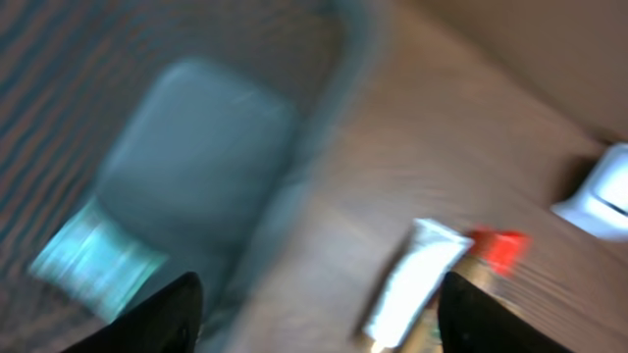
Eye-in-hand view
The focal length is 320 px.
Along the viewing direction, how far away is the pale green soft packet near (92, 261)?
=> 40.5 centimetres
Exceeds 22 centimetres in width: the pale green soft packet near (92, 261)?
=> no
